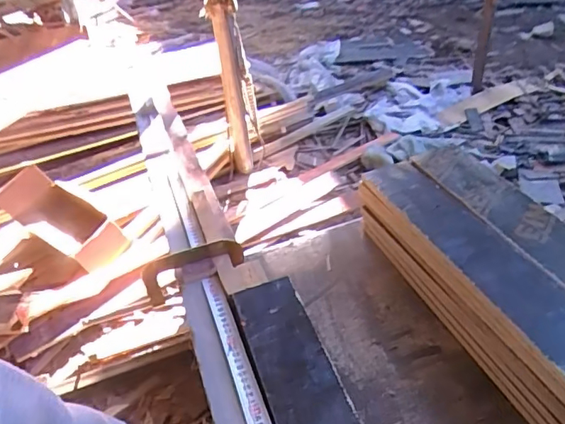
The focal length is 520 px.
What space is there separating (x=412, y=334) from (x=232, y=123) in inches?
66.25

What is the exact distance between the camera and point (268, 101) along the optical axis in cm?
258.7

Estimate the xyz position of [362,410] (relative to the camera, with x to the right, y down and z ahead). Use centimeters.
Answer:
(9.4, 23.3, 61.7)

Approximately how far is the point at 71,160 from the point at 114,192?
0.288m

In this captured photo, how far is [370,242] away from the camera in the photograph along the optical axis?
2.760 ft

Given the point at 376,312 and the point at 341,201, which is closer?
the point at 376,312

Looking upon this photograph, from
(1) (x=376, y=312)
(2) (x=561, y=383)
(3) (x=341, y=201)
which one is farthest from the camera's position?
(3) (x=341, y=201)

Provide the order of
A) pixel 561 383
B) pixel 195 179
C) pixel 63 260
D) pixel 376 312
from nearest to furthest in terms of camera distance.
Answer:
pixel 561 383 < pixel 376 312 < pixel 195 179 < pixel 63 260

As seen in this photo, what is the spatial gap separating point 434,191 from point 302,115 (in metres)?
1.817

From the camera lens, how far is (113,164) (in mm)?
2089

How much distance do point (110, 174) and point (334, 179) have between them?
2.869 feet

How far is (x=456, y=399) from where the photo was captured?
0.614 meters

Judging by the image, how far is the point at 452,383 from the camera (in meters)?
0.630

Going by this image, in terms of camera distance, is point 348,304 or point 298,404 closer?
point 298,404

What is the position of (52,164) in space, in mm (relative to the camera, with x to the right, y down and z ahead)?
(-948, -197, 2165)

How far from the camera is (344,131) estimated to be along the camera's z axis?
255.2cm

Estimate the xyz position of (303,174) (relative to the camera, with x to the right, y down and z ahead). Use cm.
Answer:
(9.4, -16.5, 231.3)

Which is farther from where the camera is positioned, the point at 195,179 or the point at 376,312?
the point at 195,179

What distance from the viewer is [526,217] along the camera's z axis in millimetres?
679

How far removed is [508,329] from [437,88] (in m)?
2.459

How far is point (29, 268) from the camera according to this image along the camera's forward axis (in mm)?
1784

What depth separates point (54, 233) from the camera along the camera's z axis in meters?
1.880

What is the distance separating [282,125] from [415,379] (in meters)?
1.799
